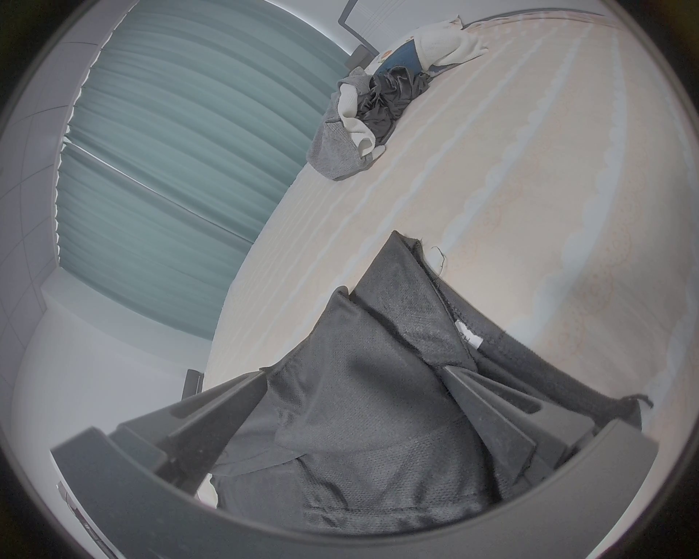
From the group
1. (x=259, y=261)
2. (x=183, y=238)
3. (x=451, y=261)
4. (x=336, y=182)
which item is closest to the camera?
(x=451, y=261)

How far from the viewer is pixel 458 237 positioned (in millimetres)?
121

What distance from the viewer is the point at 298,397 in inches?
6.59

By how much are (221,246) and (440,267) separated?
6.176 ft

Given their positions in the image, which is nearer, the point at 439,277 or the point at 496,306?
the point at 496,306

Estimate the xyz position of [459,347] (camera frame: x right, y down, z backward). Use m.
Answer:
(0.060, 0.037, -0.091)

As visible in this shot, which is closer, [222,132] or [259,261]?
[259,261]

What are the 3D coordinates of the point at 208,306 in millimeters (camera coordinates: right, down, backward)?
(-1616, 312, -1840)

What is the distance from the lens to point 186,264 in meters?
1.481

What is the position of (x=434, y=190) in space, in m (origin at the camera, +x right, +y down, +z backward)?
(0.079, -0.082, -0.155)

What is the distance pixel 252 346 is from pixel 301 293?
20.0 cm

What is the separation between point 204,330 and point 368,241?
2709mm

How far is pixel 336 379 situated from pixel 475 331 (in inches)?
4.01

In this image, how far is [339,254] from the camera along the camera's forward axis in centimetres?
23.6

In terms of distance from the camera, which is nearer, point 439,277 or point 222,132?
point 439,277

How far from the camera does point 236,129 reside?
40.06 inches

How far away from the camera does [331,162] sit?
1.094 ft

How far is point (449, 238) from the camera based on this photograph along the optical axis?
0.415 feet

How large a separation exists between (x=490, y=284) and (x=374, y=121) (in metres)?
0.329

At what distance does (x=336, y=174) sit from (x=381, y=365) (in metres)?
0.340

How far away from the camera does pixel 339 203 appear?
0.308 m

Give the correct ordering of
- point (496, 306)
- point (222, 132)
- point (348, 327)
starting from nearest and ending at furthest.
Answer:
1. point (496, 306)
2. point (348, 327)
3. point (222, 132)

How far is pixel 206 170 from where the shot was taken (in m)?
1.115
